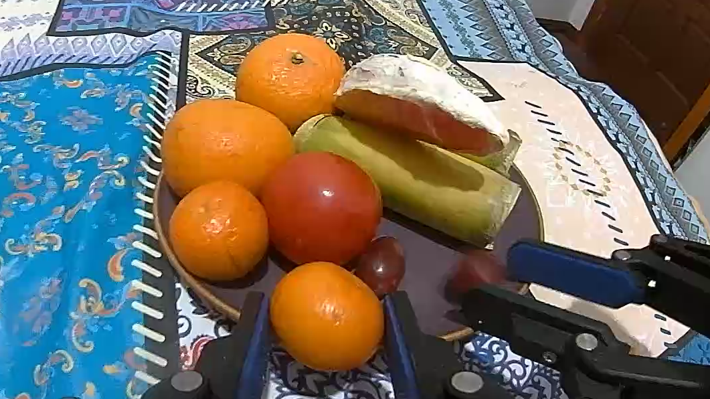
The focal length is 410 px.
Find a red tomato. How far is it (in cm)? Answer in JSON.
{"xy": [322, 207], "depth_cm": 15.2}
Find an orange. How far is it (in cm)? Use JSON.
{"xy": [327, 316], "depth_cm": 10.6}
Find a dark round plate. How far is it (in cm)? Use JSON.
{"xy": [430, 243], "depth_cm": 19.3}
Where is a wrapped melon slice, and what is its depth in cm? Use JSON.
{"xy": [423, 102], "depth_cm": 15.4}
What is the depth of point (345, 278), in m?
0.117
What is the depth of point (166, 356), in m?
0.144
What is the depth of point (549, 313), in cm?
11.2
